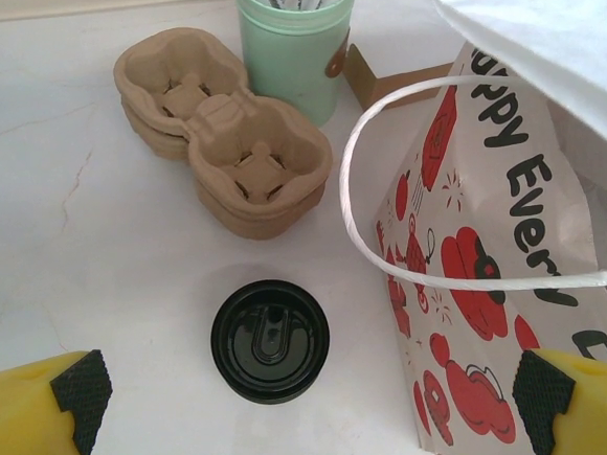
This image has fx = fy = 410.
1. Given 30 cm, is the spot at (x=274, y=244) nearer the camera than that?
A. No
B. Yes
A
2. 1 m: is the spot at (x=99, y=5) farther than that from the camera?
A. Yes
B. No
B
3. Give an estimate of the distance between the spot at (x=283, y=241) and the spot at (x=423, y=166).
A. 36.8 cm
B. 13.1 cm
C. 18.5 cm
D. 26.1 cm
C
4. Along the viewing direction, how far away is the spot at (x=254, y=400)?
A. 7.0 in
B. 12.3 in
B
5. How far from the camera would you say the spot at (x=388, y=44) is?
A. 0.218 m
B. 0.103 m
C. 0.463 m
C
